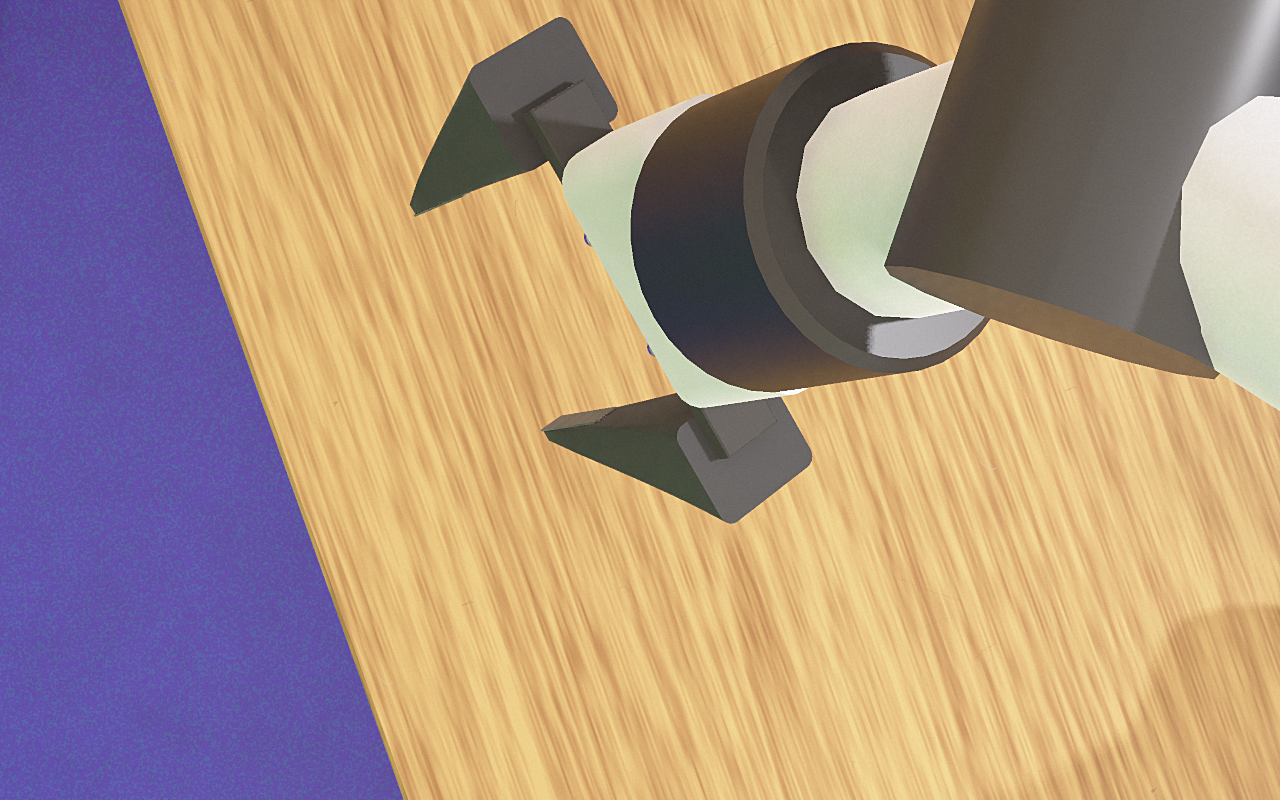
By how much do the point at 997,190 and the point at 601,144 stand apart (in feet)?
0.565

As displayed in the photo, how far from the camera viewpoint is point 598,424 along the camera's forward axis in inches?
23.67

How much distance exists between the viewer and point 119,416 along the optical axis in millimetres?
1453

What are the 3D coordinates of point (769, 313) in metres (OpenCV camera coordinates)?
(0.028, -0.019, 0.434)

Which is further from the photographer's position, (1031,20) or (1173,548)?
(1173,548)

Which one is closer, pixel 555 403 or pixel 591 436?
pixel 591 436

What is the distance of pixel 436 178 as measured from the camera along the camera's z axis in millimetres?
592

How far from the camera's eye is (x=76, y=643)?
145.4cm

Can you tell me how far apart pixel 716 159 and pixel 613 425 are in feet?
0.534

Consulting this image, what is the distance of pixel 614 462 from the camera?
602 mm

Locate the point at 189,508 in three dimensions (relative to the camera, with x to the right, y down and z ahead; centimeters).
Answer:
(-32.8, 7.9, 145.4)

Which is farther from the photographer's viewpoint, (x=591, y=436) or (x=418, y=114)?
(x=418, y=114)

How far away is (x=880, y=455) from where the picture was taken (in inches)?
29.11

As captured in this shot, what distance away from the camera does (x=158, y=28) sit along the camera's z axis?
73.8 centimetres

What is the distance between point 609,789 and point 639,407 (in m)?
0.205

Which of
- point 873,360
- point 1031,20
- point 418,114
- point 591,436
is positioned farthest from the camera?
point 418,114

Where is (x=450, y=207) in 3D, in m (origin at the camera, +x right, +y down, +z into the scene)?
(-0.070, -0.071, 0.739)

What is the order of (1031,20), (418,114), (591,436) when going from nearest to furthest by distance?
(1031,20) < (591,436) < (418,114)

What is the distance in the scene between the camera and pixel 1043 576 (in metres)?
0.740

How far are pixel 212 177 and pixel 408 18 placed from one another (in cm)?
9.3

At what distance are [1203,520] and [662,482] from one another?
261 mm

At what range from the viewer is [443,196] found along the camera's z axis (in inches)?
23.43

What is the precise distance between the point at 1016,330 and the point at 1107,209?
0.395 meters
